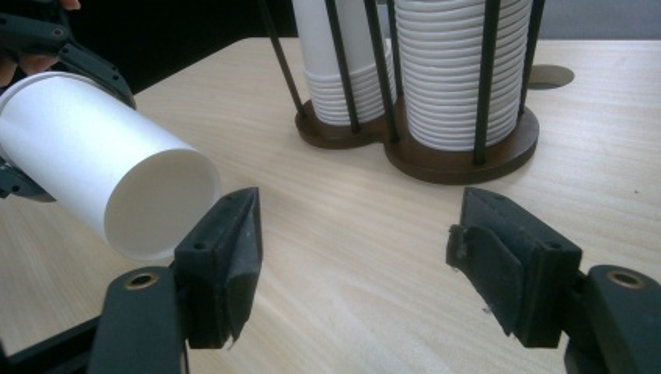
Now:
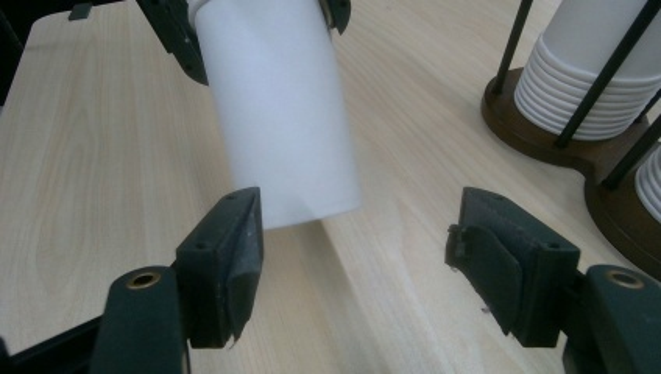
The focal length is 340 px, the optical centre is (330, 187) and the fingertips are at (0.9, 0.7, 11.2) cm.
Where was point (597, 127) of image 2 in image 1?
[368, 108]
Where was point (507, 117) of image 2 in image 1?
[317, 130]
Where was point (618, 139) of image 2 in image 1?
[385, 110]
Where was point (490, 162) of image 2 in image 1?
[318, 167]
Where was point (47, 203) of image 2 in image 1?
out of view
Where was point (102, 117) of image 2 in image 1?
out of view
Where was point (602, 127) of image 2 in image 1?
[371, 107]
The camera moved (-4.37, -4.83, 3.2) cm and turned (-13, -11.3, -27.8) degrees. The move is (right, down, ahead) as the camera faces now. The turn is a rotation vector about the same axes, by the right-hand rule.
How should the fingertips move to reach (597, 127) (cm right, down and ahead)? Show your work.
Same point in image 1: (368, 108)
Lens distortion: small
Corrected for the turn = (368, 108) rotated by (13, 11.3, 27.8) degrees = (499, 66)
Disparity in x = 499 - 597 = -98 px
Pixels from centre = 499 - 330 = 169 px
Depth = (focal length * move right - pixels from centre * move ahead) / disparity = (340 * (-4.37) - 169 * 3.2) / (-98) = (-1485.8 - 540.8) / (-98) = -2026.6 / (-98) = 20.7 cm
Right of the camera ≈ 16.5 cm
Down from the camera ≈ -3.7 cm
From the fingertips = (right, down, depth) - fingertips = (16.5, -3.7, 20.7) - (0.9, 0.7, 11.2) = (15.6, -4.4, 9.5) cm
Between the fingers? no
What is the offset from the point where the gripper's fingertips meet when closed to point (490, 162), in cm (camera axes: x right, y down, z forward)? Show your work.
Same point in image 1: (318, 167)
Lens distortion: small
Corrected for the turn = (318, 167) rotated by (13, 11.3, 27.8) degrees = (415, 102)
Disparity in x = 415 - 490 = -75 px
Pixels from centre = 415 - 330 = 85 px
Depth = (focal length * move right - pixels from centre * move ahead) / disparity = (340 * (-4.37) - 85 * 3.2) / (-75) = (-1485.8 - 272) / (-75) = -1757.8 / (-75) = 23.4 cm
Right of the camera = (x - centre x) * depth / focal length = (490 - 330) * 23.4 / 340 = 11.0 cm
Down from the camera = (y - centre y) * depth / focal length = (162 - 187) * 23.4 / 340 = -1.7 cm
From the fingertips = (right, down, depth) - fingertips = (11.0, -1.7, 23.4) - (0.9, 0.7, 11.2) = (10.1, -2.4, 12.2) cm
Between the fingers? no
